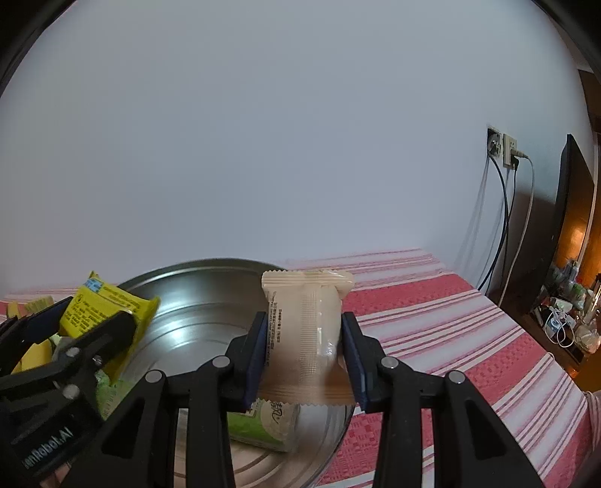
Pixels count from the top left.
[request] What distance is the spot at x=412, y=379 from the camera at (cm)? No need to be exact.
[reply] 6 cm.
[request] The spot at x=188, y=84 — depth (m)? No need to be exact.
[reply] 0.24 m.
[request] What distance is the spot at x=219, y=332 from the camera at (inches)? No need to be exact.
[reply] 9 in.
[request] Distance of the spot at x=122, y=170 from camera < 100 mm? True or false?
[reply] False.
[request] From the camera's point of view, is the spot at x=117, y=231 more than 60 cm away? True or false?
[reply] False.
